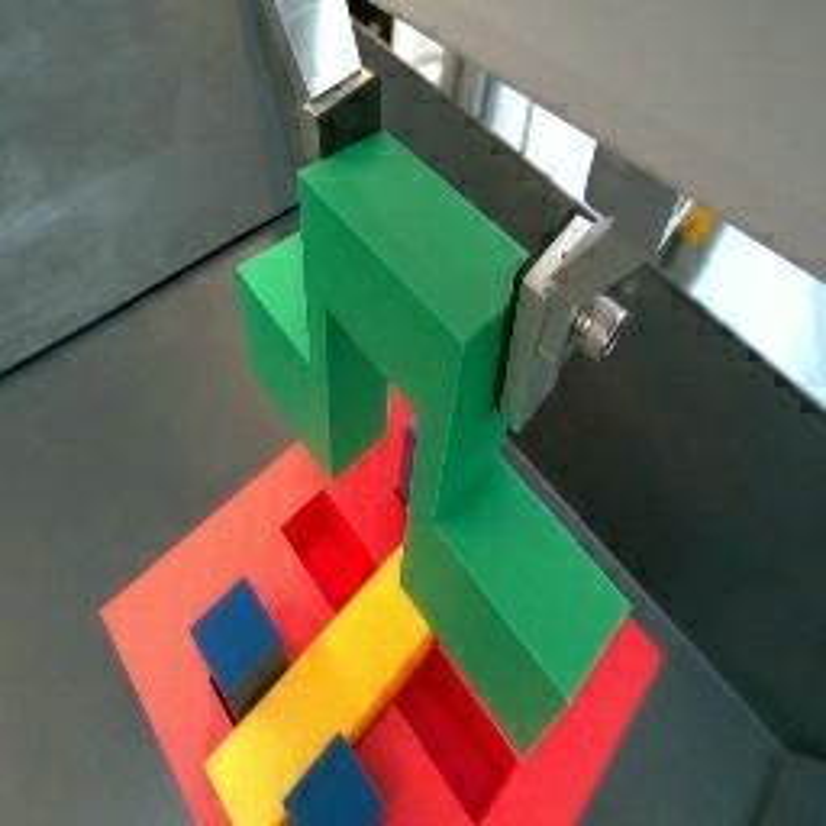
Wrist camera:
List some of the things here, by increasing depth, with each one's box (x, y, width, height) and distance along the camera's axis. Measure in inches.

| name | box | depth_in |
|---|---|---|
| blue block | [284, 736, 100, 90] | 7.9 |
| blue block | [190, 581, 97, 139] | 8.8 |
| yellow block | [206, 549, 226, 277] | 9.9 |
| red board | [103, 400, 555, 426] | 13.1 |

